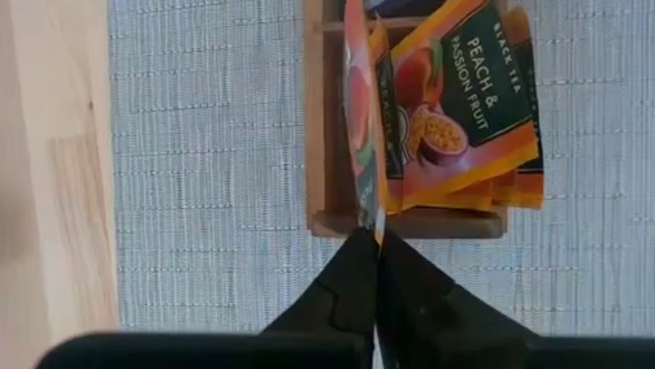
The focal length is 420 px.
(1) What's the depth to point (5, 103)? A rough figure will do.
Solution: Approx. 26 cm.
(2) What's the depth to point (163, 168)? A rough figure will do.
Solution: Approx. 24 cm.
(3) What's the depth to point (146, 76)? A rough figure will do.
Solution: Approx. 24 cm.
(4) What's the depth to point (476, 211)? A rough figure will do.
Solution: Approx. 15 cm.
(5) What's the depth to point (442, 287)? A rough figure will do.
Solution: Approx. 7 cm.
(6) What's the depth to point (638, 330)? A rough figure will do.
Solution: Approx. 20 cm.
